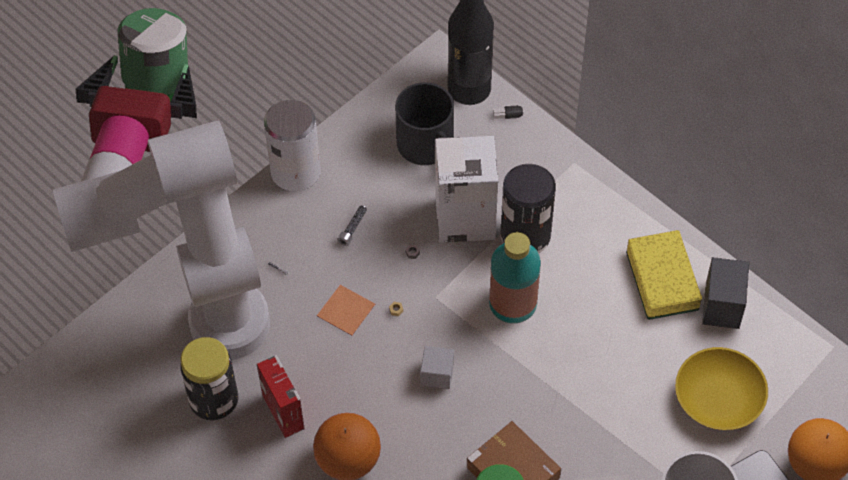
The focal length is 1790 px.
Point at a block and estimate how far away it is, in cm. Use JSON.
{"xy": [437, 367], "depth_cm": 218.1}
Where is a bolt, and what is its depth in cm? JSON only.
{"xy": [351, 227], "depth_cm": 231.6}
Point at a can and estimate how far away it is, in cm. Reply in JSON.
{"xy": [292, 145], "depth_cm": 226.9}
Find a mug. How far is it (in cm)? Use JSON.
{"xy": [423, 121], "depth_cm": 241.7}
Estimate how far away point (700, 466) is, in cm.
206.4
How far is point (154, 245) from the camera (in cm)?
310.5
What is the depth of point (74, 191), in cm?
205.9
